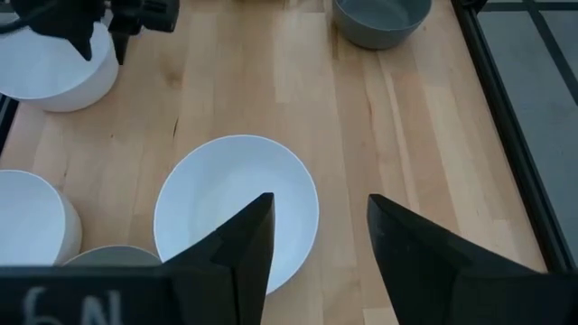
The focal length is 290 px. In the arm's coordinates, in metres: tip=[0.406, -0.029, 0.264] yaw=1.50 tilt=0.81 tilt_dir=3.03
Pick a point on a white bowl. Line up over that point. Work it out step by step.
White bowl: pixel (241, 166)
Where the gripper would land: (292, 268)
Error right in the picture ≈ -0.058 m
Error up in the picture ≈ 0.111 m
Picture right, in the arm's axes = (cos(yaw), sin(yaw)) = (cos(1.50), sin(1.50)) = (0.071, 0.997)
Picture up, in the arm's axes = (-sin(yaw), cos(yaw)) = (-0.997, 0.071)
Move = error right × picture right + error up × picture up = -0.058 × (0.071, 0.997) + 0.111 × (-0.997, 0.071) = (-0.115, -0.050) m
Target = tip + move = (0.406, -0.029) + (-0.115, -0.050) = (0.291, -0.079) m
Length of the move = √((-0.115)² + (-0.050)²) = 0.125 m
Lined up before the move (within 0.02 m)? 0.125 ≥ 0.02, so no
